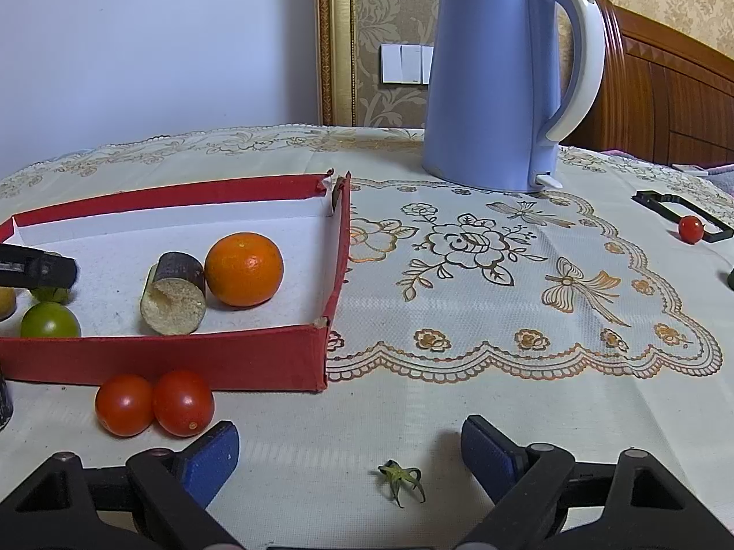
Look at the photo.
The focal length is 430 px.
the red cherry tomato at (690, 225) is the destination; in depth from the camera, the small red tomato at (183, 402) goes farther
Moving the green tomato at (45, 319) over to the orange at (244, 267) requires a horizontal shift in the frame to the right.
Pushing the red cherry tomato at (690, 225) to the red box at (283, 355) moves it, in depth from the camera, closer
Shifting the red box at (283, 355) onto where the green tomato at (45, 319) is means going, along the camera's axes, 0.126 meters left, 0.015 meters up and 0.009 meters forward.
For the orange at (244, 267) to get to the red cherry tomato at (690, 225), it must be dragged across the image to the right.
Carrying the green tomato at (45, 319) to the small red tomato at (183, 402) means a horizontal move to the right in the frame.
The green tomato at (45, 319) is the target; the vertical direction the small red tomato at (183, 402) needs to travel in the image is up.
